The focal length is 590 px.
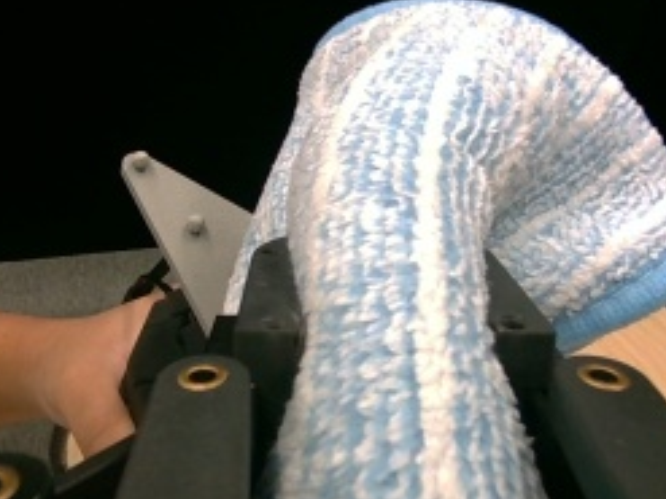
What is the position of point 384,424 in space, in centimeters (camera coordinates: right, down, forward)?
(0.6, 1.9, 6.5)

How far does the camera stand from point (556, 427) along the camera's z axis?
71mm

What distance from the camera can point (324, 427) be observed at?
0.067m

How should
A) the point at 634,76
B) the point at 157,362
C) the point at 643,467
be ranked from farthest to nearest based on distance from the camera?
the point at 634,76 > the point at 157,362 > the point at 643,467

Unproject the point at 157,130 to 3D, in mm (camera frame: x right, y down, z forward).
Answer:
(-346, -234, 1142)

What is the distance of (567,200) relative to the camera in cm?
12.7

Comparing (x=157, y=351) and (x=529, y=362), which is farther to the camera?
(x=157, y=351)

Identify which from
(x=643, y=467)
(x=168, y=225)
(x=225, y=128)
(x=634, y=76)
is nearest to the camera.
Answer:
(x=643, y=467)

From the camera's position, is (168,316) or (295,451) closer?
(295,451)

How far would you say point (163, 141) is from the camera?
1159 mm

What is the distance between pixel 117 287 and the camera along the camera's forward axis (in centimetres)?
153.2

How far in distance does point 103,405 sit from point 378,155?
6.69 inches

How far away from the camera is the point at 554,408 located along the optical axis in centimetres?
7.2

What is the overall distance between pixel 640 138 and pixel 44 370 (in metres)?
0.237

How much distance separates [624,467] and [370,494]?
25 millimetres

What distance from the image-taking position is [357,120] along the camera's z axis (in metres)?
0.094

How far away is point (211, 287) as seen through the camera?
0.174 m

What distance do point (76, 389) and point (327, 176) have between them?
17.6 centimetres

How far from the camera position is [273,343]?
0.075m

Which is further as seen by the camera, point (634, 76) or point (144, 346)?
point (634, 76)

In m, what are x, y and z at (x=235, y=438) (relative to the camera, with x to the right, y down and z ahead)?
(-0.010, 0.020, 0.061)

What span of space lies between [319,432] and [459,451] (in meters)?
0.016
